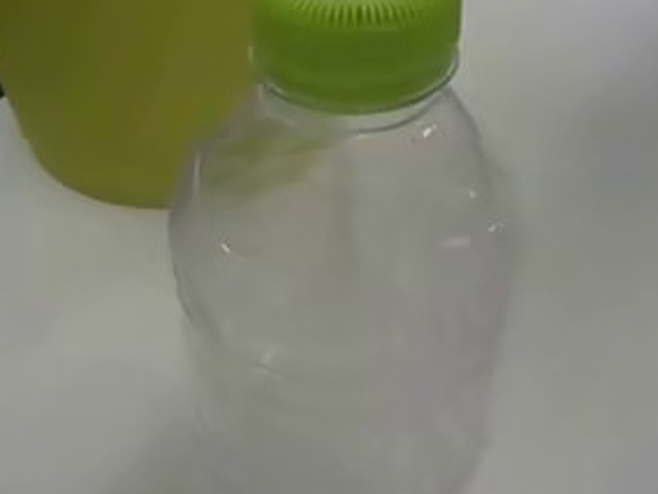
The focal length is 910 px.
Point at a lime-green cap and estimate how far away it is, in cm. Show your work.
Pixel: (320, 17)
Edges: (253, 19), (459, 19)
Size in pixels = 459 - 253 = 206 px
Actual size ≈ 2.9 cm
Distance = focal length · actual size / size in pixels = 910 · 2.9 / 206 = 12.8 cm
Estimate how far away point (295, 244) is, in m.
0.144
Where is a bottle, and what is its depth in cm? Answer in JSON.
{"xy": [344, 274], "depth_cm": 14.5}
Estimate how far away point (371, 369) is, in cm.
15.6
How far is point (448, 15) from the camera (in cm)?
12.9
